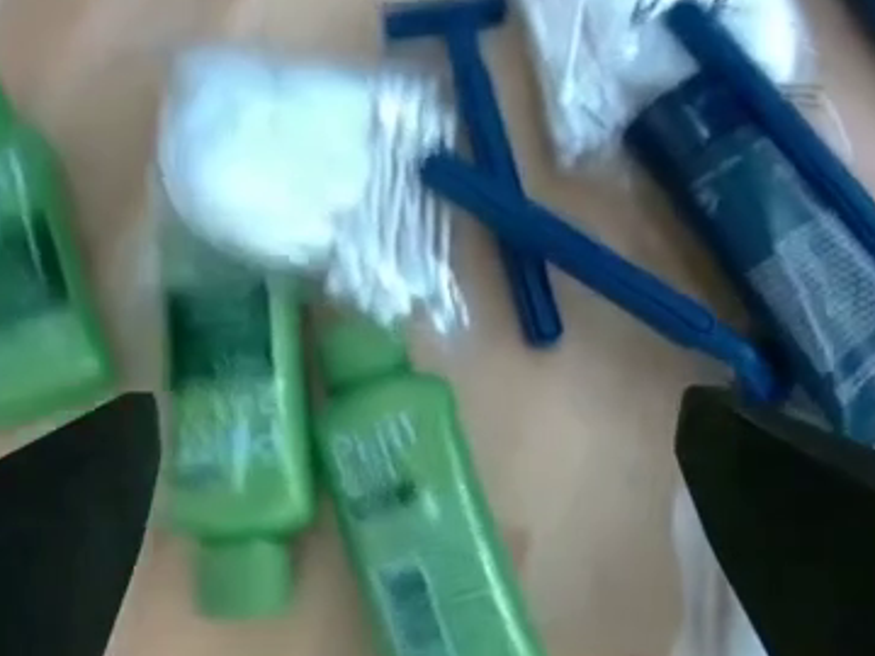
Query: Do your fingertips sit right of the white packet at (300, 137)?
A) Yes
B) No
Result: A
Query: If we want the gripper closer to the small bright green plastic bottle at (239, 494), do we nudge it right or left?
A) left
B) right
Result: A
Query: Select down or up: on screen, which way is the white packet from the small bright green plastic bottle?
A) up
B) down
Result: A
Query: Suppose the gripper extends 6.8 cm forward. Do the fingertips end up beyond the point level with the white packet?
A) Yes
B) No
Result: B
